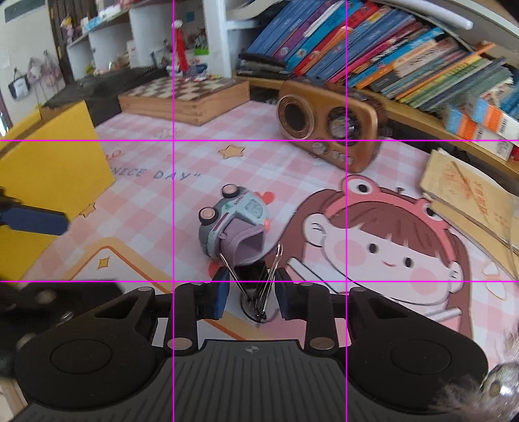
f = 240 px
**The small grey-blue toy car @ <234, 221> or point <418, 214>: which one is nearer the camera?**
the small grey-blue toy car @ <234, 221>

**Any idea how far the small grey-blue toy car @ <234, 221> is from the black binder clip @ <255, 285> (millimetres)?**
48mm

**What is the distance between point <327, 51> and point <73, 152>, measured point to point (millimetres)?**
456mm

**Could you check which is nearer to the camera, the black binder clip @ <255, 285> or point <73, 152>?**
the black binder clip @ <255, 285>

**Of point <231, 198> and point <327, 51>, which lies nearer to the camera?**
point <231, 198>

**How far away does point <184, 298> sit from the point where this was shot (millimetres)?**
82mm

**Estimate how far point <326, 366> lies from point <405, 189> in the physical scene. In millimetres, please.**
265mm

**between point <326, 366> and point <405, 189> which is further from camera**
point <405, 189>

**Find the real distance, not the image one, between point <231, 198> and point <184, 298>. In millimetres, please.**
112mm

